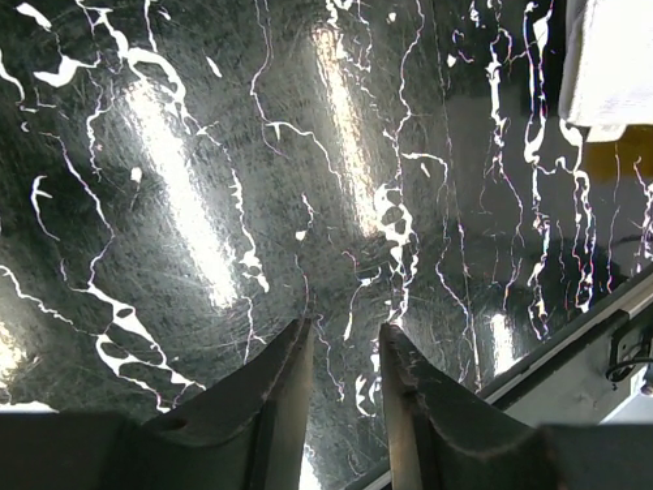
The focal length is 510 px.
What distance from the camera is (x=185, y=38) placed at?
225 mm

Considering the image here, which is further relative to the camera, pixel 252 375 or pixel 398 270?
pixel 398 270

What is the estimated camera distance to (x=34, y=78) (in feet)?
0.663

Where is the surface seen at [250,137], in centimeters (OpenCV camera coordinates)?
(-3.6, -5.2, 25.2)

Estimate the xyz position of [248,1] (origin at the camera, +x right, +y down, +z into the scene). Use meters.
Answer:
(-0.035, -0.109, 0.234)

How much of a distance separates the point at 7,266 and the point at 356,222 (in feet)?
0.565

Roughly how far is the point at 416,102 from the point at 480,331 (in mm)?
186

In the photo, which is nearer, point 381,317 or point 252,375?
point 252,375

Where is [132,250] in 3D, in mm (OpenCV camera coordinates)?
(-89, 3, 238)

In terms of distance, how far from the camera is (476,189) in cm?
33.9

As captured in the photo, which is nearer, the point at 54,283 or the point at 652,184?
the point at 54,283

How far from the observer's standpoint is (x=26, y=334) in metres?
0.225

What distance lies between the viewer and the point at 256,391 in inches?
3.50

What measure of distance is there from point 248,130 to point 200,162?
0.028 m

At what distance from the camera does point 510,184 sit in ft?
1.167

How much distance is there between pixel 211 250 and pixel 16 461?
0.747 feet

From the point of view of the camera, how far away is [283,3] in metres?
0.242

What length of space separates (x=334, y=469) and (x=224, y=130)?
23.9cm

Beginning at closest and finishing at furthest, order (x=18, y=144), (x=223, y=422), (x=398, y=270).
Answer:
1. (x=223, y=422)
2. (x=18, y=144)
3. (x=398, y=270)

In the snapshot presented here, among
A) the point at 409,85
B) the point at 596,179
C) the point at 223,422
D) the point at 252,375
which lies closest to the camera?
the point at 223,422

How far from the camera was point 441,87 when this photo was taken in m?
0.301

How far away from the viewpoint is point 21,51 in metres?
0.198

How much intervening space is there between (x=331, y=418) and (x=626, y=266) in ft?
1.090
